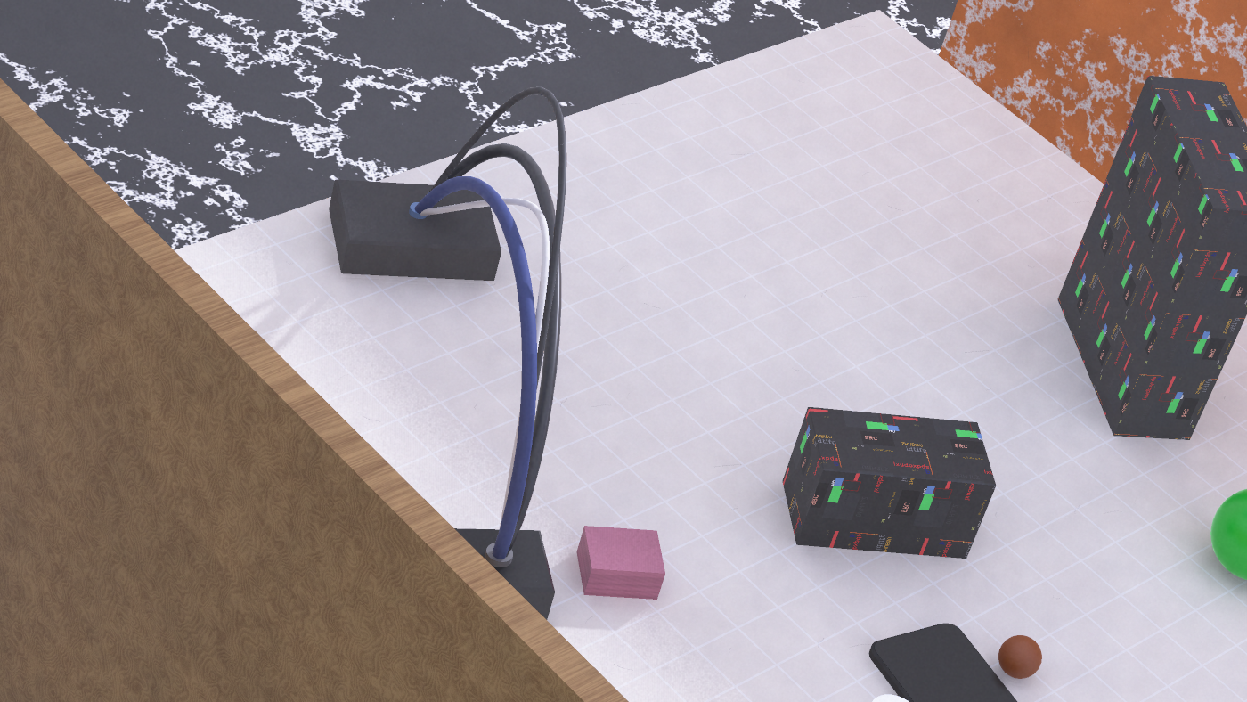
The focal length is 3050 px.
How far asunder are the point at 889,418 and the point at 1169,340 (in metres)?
0.24

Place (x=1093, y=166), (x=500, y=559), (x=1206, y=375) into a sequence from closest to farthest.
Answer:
(x=500, y=559)
(x=1206, y=375)
(x=1093, y=166)

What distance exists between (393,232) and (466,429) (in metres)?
0.18

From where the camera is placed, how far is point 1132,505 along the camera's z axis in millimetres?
2209

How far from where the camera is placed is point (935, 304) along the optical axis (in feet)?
7.68

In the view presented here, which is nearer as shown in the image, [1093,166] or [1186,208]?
[1186,208]

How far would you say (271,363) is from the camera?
5.408ft

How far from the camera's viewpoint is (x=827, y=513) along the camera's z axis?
2079 millimetres

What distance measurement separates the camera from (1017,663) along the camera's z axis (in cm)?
202.5

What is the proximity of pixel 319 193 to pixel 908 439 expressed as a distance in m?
1.35

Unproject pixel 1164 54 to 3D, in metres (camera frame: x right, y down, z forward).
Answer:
(0.461, -0.252, 2.599)

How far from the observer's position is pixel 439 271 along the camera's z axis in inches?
87.61

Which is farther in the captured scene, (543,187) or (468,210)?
(468,210)

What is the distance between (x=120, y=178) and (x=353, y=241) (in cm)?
112.2

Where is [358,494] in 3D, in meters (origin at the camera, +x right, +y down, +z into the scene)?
(-0.139, 0.076, 1.602)

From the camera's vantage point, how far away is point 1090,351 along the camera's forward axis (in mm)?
2314

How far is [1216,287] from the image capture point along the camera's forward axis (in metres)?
2.18
